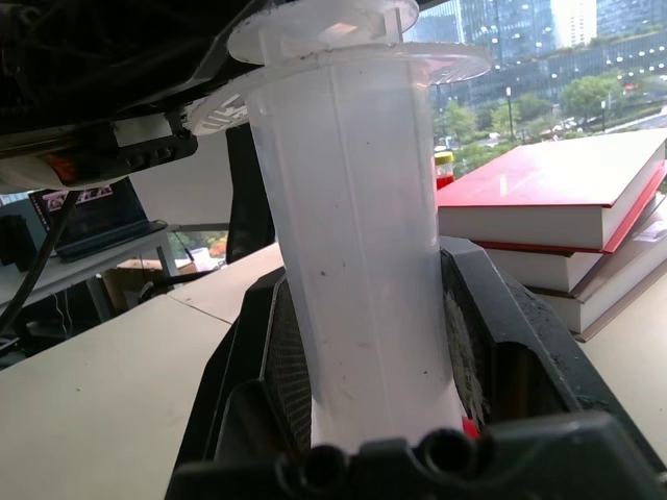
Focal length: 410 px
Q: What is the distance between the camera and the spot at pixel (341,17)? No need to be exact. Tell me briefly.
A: The depth is 7 cm.
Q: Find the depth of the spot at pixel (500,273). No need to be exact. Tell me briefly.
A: Estimated at 8 cm.
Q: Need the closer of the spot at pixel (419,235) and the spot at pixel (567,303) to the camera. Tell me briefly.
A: It's the spot at pixel (419,235).
